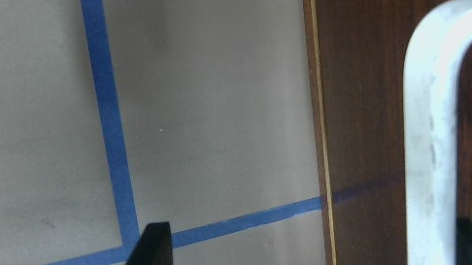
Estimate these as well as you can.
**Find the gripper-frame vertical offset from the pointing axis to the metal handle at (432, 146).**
Up by 43mm.

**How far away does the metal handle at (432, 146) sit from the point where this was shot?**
Roughly 115mm.

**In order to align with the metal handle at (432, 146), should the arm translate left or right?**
Right.

